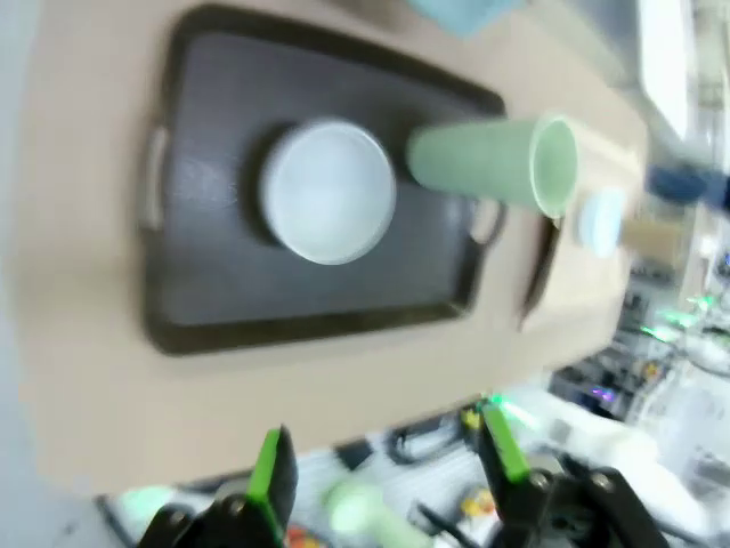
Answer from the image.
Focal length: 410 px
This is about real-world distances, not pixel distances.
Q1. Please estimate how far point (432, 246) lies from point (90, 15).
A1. ~46.7 centimeters

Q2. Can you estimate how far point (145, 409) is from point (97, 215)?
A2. ~18.7 centimeters

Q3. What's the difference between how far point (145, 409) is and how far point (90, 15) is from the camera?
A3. ~13.1 centimeters

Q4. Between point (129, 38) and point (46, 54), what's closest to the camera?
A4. Point (46, 54)

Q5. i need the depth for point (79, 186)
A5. ~25.6 centimeters

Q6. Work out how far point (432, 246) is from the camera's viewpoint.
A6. ~54.1 centimeters

